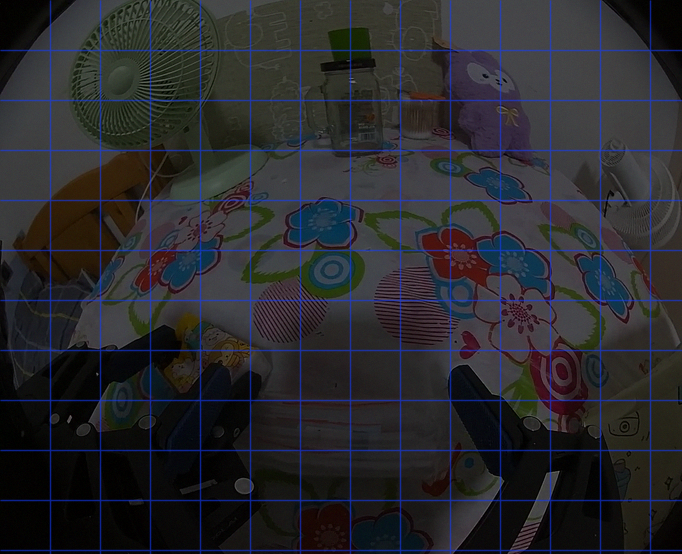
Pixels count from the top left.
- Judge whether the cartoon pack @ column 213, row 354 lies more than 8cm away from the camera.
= yes
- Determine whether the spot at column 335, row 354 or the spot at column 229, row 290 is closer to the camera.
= spot at column 335, row 354
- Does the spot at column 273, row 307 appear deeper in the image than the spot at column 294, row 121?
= no
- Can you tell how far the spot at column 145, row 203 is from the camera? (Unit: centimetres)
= 47.6
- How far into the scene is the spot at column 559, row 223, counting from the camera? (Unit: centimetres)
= 20.3
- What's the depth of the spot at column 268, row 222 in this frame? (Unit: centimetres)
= 24.8
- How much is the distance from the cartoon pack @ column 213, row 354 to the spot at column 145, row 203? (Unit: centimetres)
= 57.3
